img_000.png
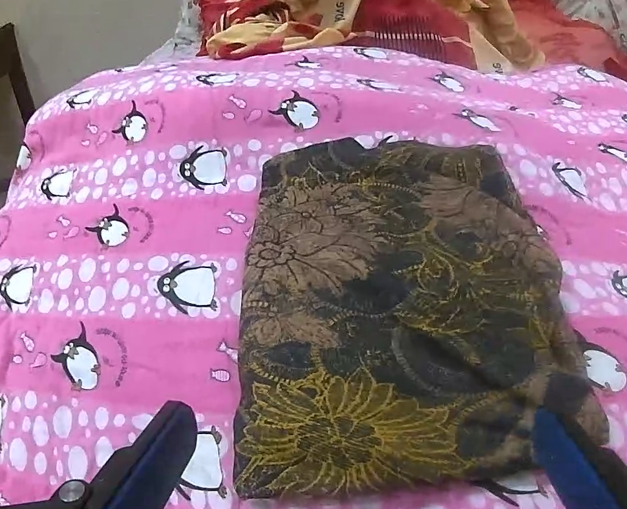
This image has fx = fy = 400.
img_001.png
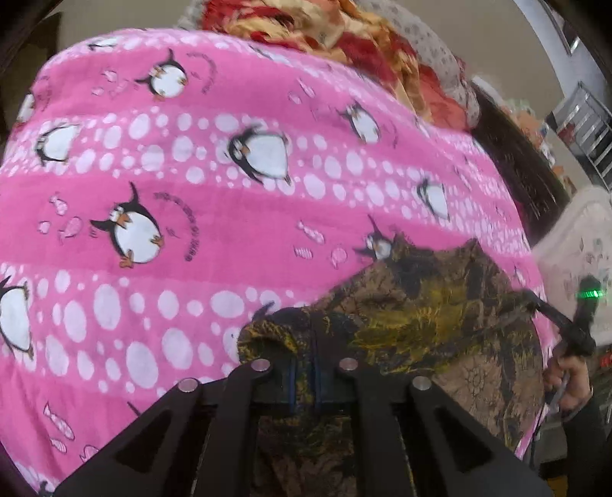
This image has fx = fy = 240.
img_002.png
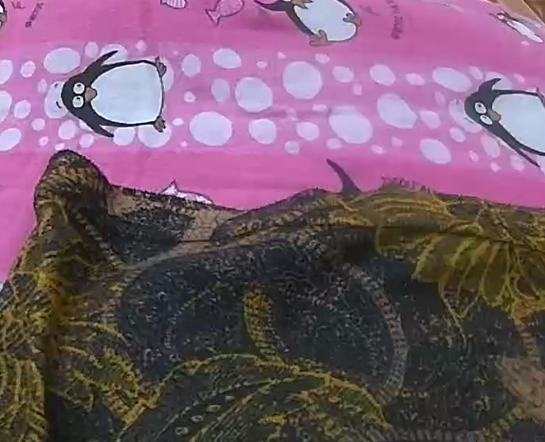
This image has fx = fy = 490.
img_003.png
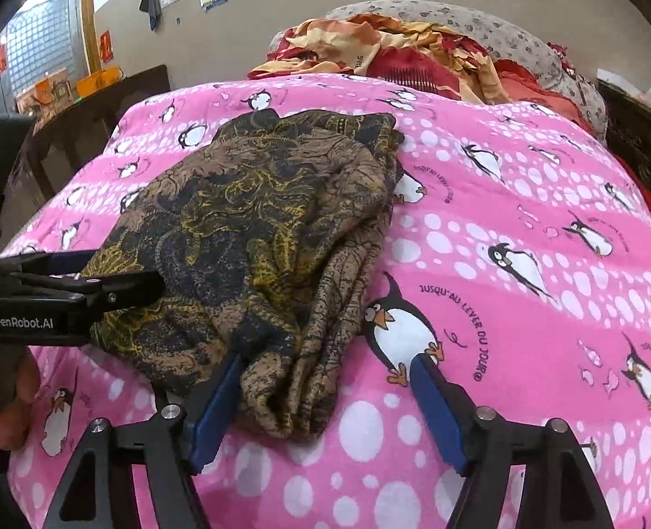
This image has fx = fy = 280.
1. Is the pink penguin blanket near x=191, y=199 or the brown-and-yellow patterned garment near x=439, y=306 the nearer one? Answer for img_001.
The pink penguin blanket.
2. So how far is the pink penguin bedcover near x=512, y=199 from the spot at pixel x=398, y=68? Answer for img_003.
Approximately 63.6 cm.
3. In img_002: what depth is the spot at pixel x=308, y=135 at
Approximately 21.2 cm.
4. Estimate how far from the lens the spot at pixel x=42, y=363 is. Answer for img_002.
Approximately 11.2 cm.
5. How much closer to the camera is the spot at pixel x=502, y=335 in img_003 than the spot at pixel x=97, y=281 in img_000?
19.8 cm.
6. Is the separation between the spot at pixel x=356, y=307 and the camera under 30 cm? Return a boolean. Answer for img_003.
True
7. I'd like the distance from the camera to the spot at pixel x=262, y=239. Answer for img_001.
Approximately 15.6 cm.
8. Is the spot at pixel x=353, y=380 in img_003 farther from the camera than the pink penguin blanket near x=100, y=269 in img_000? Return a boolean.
False
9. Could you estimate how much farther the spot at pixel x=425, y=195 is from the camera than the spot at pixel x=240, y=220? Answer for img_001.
Approximately 7.4 cm.
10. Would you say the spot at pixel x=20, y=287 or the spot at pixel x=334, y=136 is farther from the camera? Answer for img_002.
The spot at pixel x=334, y=136.
